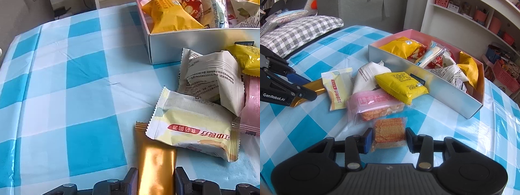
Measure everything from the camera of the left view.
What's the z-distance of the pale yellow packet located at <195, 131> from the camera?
around 7.1 inches
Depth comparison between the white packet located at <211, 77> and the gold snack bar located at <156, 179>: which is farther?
the white packet
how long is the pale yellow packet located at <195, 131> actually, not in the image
around 3.3 inches
